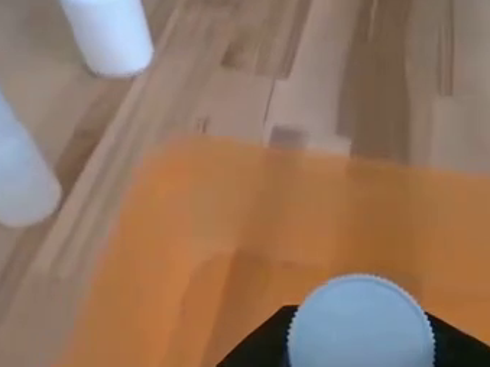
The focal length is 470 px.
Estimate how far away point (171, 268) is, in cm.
19.6
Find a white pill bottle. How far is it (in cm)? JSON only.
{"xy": [104, 10], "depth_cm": 23.7}
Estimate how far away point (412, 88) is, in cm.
28.6
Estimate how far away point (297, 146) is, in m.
0.254
